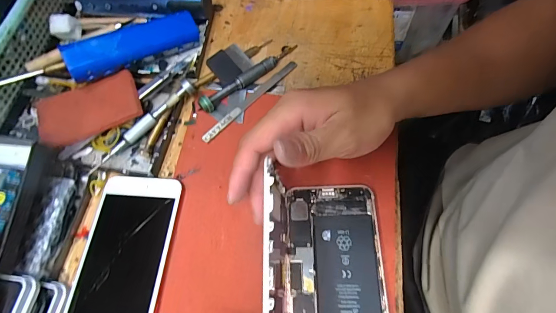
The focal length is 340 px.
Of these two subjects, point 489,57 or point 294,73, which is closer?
point 489,57

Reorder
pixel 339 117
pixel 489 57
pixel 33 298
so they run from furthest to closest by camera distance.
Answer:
pixel 489 57, pixel 33 298, pixel 339 117

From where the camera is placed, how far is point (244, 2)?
0.41m

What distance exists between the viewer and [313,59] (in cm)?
36.6

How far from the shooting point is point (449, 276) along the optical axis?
0.34 meters

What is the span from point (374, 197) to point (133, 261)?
270mm

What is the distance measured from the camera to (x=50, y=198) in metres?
0.29

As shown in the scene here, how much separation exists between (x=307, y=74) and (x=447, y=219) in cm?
22.2

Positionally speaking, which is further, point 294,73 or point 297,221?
point 294,73

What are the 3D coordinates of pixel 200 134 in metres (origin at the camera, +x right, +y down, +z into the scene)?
(-0.077, -0.022, 0.331)

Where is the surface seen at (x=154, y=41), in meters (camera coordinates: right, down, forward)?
(-0.124, -0.116, 0.336)

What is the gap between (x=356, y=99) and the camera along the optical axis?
0.795 ft

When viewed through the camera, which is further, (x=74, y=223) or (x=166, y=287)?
(x=74, y=223)

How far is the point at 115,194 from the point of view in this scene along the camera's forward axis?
0.31 m

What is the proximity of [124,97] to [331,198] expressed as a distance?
0.22 metres

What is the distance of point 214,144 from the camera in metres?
0.33

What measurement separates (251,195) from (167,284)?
0.341 feet

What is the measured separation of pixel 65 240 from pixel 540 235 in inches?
15.37

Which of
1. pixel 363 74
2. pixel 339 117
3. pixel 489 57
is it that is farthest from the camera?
pixel 363 74

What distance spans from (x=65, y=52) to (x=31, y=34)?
0.303ft

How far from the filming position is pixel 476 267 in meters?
0.30

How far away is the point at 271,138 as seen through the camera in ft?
0.78

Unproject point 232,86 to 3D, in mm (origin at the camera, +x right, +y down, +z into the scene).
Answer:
(-47, -71, 342)
